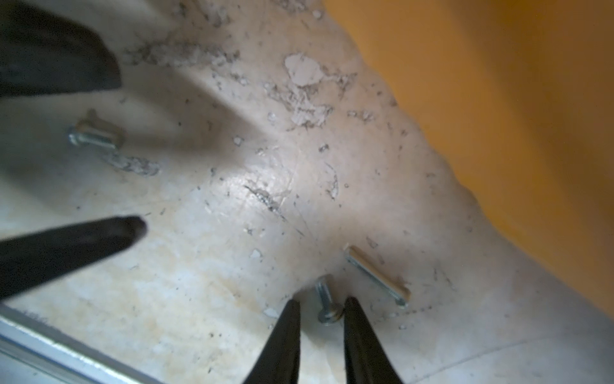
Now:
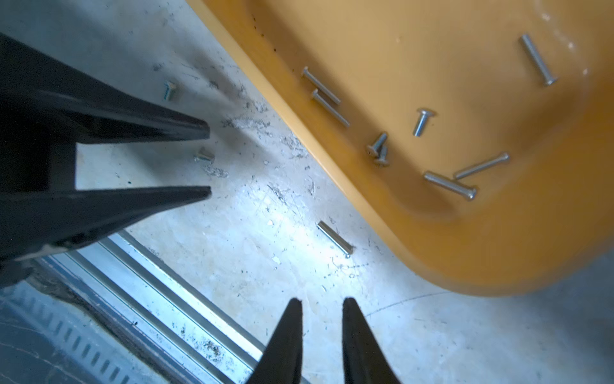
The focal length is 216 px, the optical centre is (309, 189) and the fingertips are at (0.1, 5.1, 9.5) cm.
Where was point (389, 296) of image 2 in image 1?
[459, 350]
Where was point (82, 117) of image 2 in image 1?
out of view
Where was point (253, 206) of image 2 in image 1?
[219, 227]
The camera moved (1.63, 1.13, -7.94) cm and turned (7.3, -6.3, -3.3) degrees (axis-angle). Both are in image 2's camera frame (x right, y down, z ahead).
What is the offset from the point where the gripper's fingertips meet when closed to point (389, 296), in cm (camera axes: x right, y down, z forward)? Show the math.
Match in image 1: (459, 350)
Lens distortion: small
With the camera's turn undone = (459, 350) rotated by (-7.3, 6.3, 3.3) degrees = (507, 428)
Shift in y = 428 - 296 = 132 px
Pixels from centre = 428 - 189 = 239 px
Depth = (focal length × move down - pixels from centre × move ahead) / shift = (216 × 1.13 - 239 × (-7.94)) / 132 = (244.08 - (-1897.66)) / 132 = 2141.74 / 132 = 16.2 cm
Right of the camera ≈ 5.9 cm
Down from the camera ≈ 7.5 cm
From the fingertips = (right, down, depth) - fingertips = (5.9, 7.5, 16.2) - (0.1, 5.1, 9.5) = (5.8, 2.4, 6.7) cm
Between the fingers? no
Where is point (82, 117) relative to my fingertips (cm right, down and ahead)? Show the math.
Match in image 1: out of view, so can't triangulate
Depth ≈ 11.3 cm
Right of the camera ≈ -12.0 cm
Down from the camera ≈ -3.6 cm
From the fingertips = (right, down, depth) - fingertips = (-12.0, -3.6, 11.3) - (0.1, 5.1, 9.5) = (-12.1, -8.7, 1.8) cm
Between the fingers? no
